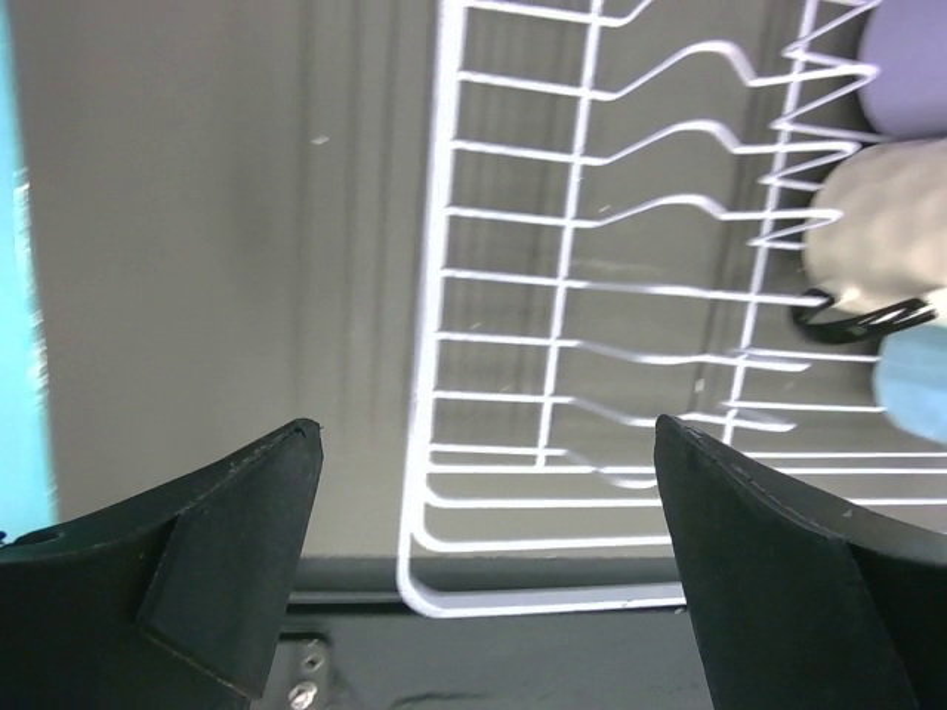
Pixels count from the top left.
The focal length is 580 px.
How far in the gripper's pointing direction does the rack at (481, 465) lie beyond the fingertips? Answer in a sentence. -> The forward distance from the fingertips along the gripper's pointing direction to the rack at (481, 465) is 8.5 cm.
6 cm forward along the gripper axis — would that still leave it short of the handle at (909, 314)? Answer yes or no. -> Yes
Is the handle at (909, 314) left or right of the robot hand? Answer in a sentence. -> With the gripper as reference, the handle at (909, 314) sits to the right.
